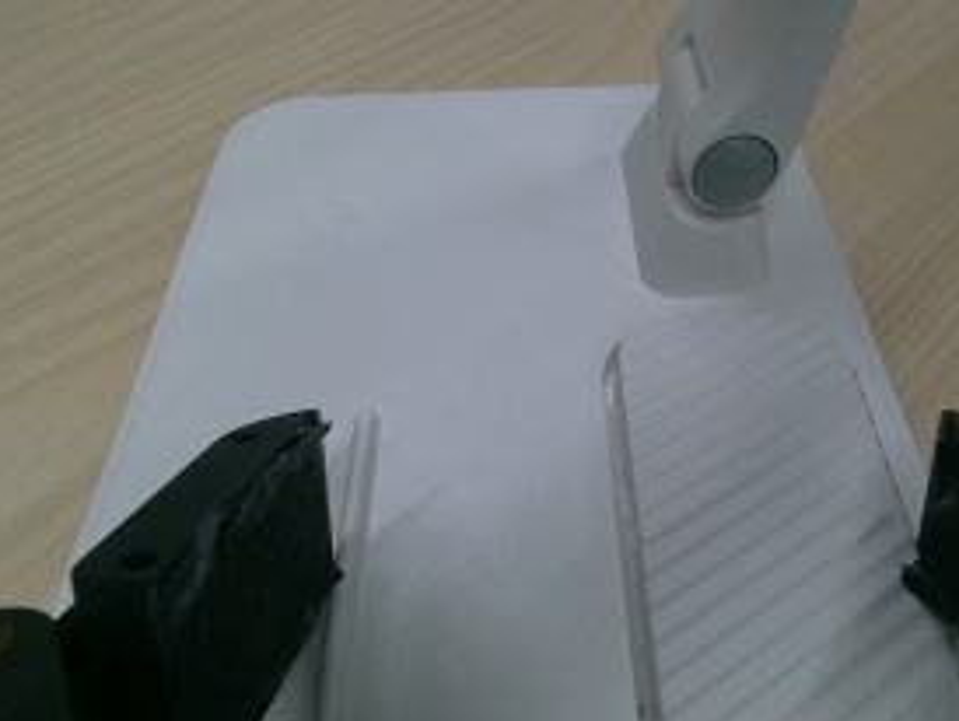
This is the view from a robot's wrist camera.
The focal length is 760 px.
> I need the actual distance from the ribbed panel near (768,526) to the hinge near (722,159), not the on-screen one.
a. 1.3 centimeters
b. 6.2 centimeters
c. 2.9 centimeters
b. 6.2 centimeters
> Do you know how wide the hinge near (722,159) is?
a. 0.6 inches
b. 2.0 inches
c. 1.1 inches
a. 0.6 inches
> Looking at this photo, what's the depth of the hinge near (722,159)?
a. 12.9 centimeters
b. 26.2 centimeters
a. 12.9 centimeters
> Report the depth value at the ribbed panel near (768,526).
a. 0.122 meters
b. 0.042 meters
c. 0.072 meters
a. 0.122 meters
